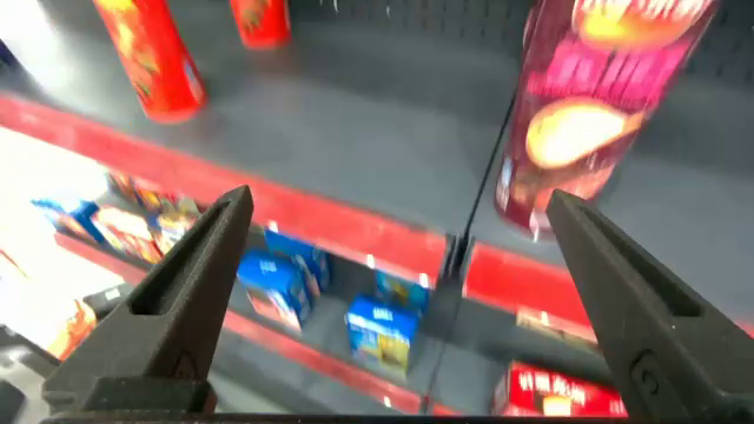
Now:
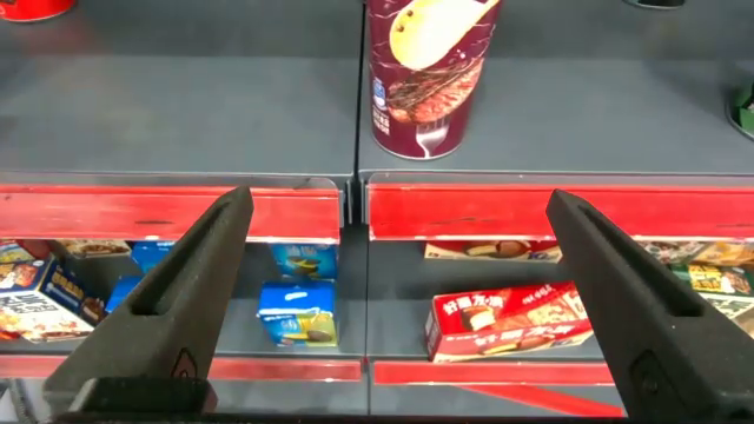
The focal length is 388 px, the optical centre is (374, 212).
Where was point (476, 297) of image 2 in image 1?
[557, 382]
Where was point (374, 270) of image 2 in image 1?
[461, 316]
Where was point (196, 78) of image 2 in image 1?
[359, 116]
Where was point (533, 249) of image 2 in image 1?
hidden
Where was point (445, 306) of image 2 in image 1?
[521, 379]
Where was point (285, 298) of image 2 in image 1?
[373, 313]
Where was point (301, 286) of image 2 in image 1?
[389, 307]
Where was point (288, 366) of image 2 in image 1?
[355, 376]
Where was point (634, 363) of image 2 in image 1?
on the gripper
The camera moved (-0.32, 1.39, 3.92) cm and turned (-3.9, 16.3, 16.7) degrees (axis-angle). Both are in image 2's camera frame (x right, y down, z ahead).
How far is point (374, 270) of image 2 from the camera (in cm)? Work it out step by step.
Match in image 1: (461, 316)
Lens distortion: small
Corrected for the turn = (461, 316) rotated by (3.9, -16.3, -16.7) degrees = (371, 273)
Parallax in x = 371 − 374 = -3 px, too small to triangulate
Depth by eye ≈ 69.5 cm
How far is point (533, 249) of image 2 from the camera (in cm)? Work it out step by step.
Match in image 1: hidden, so can't triangulate
Depth by eye ≈ 66.2 cm
